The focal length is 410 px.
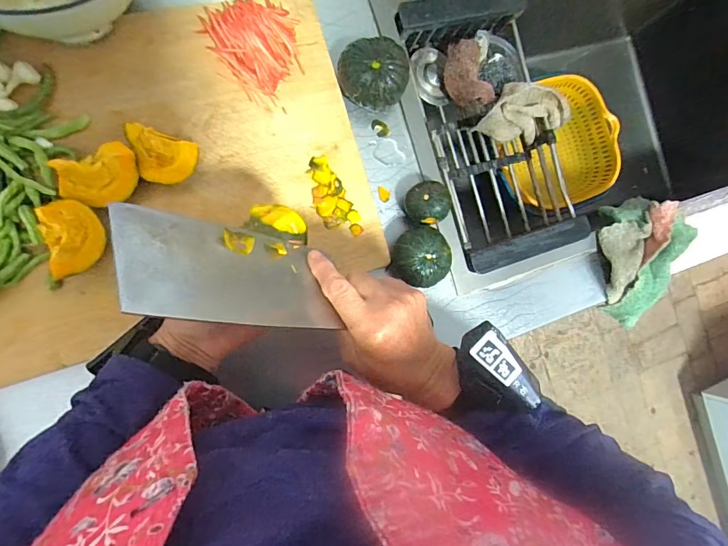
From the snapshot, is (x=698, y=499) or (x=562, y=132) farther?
(x=698, y=499)

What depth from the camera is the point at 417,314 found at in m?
0.325

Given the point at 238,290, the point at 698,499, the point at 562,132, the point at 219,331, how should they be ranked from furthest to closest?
1. the point at 698,499
2. the point at 562,132
3. the point at 219,331
4. the point at 238,290

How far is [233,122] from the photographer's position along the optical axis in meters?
0.470

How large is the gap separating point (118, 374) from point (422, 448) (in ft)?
0.771

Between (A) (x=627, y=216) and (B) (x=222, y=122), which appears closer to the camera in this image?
(B) (x=222, y=122)

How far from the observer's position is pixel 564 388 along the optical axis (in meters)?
1.457

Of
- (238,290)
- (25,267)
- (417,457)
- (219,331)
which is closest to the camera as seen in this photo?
(417,457)

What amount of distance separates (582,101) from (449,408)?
70.2 centimetres

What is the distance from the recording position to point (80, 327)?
1.453 ft

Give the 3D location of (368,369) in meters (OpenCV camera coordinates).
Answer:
(0.004, 0.074, 0.314)

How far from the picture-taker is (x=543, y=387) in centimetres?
147.5

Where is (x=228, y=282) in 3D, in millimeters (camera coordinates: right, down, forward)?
(-85, 6, 262)

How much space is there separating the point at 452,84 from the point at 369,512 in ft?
1.839

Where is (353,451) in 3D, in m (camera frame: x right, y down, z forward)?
(-0.005, 0.082, 0.188)

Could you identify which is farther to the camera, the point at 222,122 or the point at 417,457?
the point at 222,122

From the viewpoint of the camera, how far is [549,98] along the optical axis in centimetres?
56.9

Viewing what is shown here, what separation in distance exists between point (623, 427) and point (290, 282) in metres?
1.659

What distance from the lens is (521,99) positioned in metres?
0.559

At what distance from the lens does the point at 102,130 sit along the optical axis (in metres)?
0.451

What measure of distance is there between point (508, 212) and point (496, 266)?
0.136 m

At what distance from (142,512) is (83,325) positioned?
0.340 metres

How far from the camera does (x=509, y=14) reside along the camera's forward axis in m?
0.588
